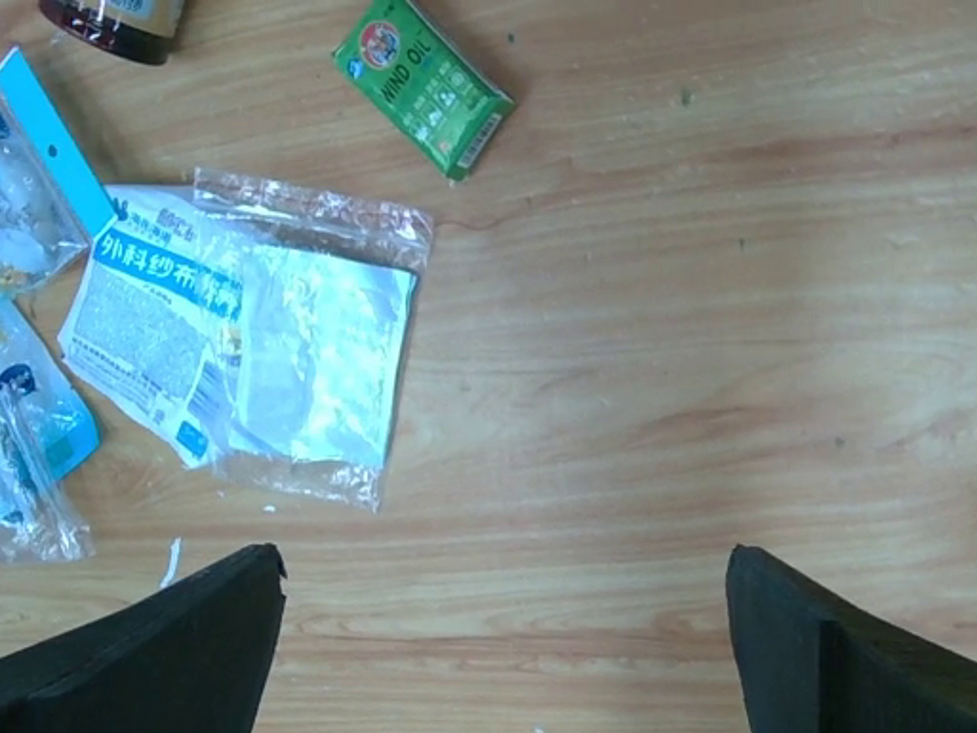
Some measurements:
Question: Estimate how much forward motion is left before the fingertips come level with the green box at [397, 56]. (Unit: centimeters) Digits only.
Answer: 20.8

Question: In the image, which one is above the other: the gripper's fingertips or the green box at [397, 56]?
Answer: the green box at [397, 56]

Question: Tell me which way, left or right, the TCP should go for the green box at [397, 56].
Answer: left

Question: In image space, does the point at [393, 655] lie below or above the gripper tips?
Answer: below

